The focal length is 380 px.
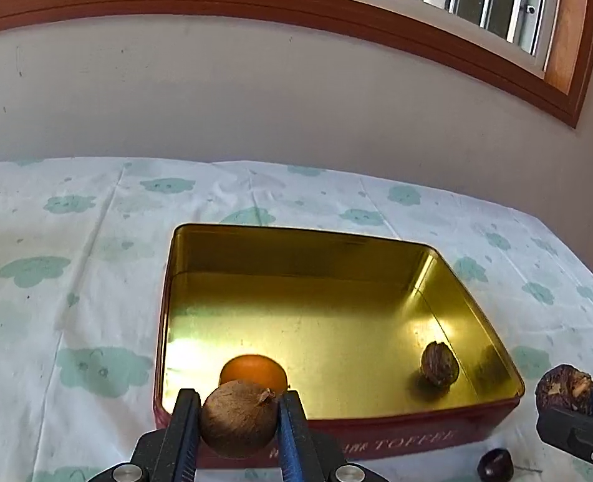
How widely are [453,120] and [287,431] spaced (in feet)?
2.50

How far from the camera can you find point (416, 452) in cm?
21.3

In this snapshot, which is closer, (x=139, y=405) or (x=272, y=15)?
(x=139, y=405)

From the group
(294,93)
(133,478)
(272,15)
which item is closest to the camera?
(133,478)

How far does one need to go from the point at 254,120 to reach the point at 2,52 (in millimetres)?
482

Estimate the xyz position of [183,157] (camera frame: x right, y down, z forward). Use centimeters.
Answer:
(-19.7, -15.3, 65.2)

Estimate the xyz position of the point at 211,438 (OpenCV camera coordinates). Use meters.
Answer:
(-0.024, 0.058, 0.100)

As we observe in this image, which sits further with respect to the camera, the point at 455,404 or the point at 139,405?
the point at 455,404

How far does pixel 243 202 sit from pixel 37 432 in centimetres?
33.7

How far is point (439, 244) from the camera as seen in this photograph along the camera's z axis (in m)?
0.47

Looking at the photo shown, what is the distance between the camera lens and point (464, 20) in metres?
0.69

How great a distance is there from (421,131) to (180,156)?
46.1 centimetres

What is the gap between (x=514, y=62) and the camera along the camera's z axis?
2.421 feet

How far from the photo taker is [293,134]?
675 millimetres

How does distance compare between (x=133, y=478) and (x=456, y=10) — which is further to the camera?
(x=456, y=10)

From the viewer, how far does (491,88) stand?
689mm

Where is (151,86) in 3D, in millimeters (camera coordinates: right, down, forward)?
(-233, -271, 580)

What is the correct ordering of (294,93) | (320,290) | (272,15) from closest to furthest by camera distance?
(320,290), (272,15), (294,93)

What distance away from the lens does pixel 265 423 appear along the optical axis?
10.3 cm

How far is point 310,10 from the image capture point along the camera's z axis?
55.9 centimetres

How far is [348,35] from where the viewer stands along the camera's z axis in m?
0.59

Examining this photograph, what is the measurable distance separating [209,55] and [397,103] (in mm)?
347

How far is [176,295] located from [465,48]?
69.4 cm
